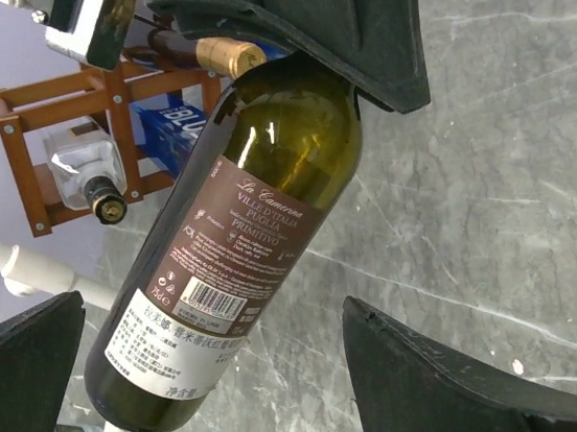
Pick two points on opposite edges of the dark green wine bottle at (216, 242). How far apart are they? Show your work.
Actual size ≈ 6.7 cm
Endpoints: (162, 210), (281, 282)
Size in pixels = √((281 - 162)² + (282 - 210)²) = 139 px
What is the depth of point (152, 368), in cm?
22.7
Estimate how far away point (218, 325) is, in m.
0.217
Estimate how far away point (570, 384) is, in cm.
24.2
